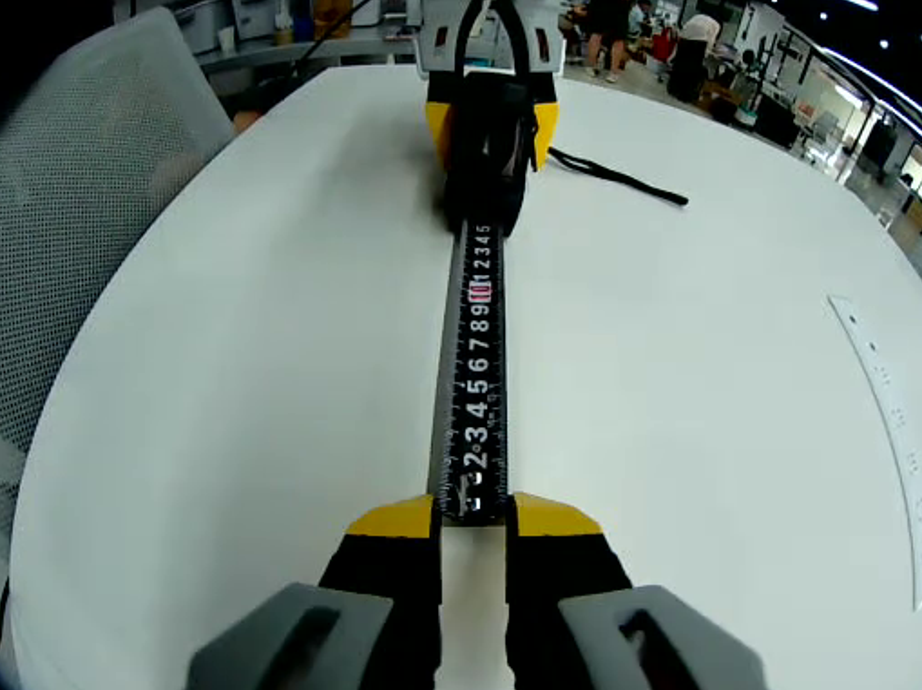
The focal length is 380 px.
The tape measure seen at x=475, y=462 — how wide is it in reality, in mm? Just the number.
26
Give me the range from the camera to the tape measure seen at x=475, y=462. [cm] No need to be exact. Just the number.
13
